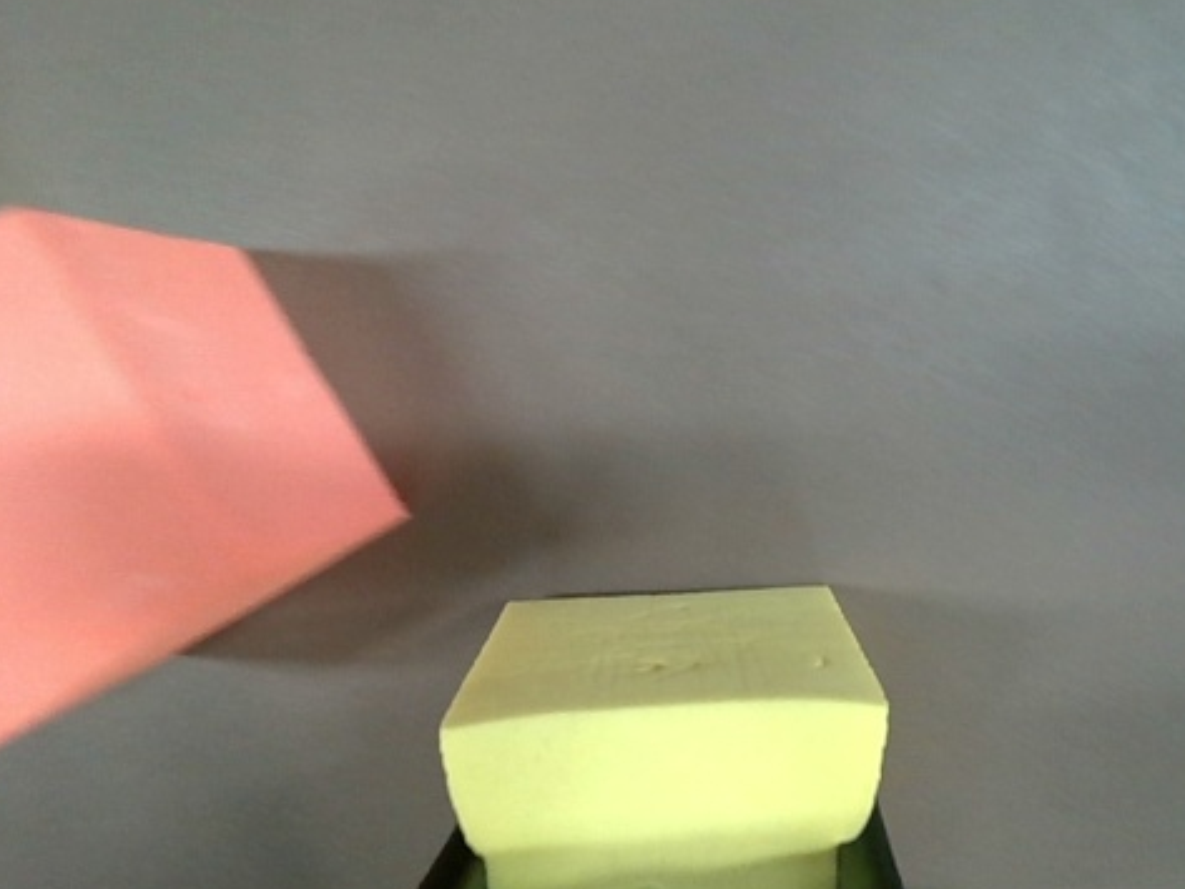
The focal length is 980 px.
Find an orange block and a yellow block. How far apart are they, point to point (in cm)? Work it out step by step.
Orange block: at (146, 463), depth ≈ 13.6 cm
Yellow block: at (661, 759), depth ≈ 13.0 cm
Offset across the image ≈ 8.4 cm
Depth offset = 13.6 − 13.0 = 0.6 cm
Straight-line distance = √(offset across the image² + depth offset²) = √(8.4² + 0.6²) = 8.4 cm
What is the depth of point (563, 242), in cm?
18.7
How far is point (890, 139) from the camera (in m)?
0.182
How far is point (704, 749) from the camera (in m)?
0.130
